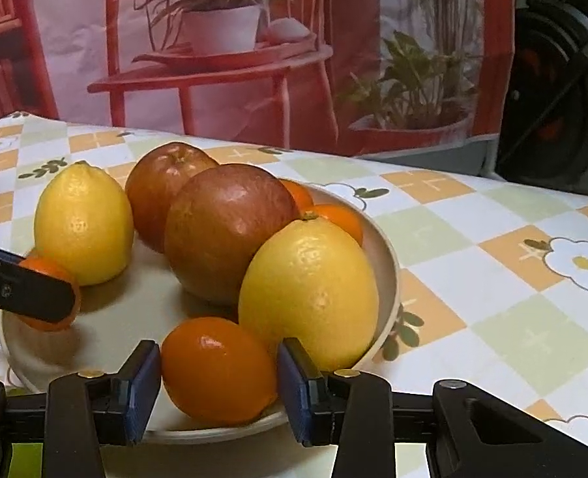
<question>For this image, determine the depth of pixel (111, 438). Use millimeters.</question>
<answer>93 millimeters</answer>
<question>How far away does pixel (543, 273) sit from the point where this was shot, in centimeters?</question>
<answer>26.7 centimeters</answer>
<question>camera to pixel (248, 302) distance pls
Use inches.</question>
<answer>7.5 inches</answer>
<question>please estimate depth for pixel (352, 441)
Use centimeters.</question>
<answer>7.4 centimeters</answer>
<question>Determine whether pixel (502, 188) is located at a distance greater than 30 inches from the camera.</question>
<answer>No</answer>
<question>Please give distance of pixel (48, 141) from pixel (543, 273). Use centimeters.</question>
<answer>47.6 centimeters</answer>
